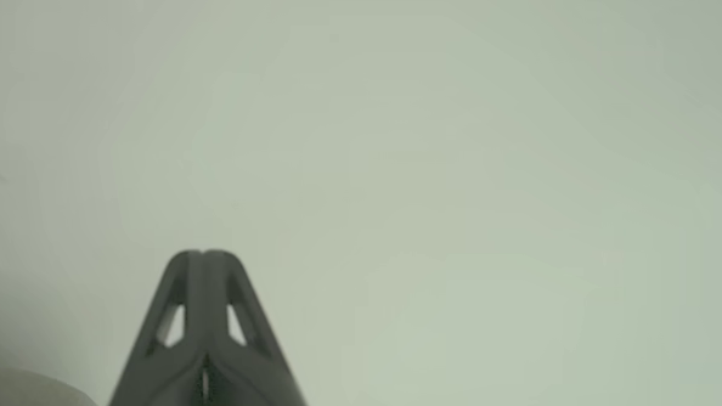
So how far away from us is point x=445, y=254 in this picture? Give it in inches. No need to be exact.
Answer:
21 inches
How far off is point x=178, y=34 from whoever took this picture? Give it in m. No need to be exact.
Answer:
0.41 metres
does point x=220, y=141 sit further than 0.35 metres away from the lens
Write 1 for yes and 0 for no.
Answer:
1
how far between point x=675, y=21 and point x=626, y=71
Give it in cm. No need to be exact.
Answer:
4 centimetres
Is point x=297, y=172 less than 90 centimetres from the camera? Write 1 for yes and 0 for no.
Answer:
1
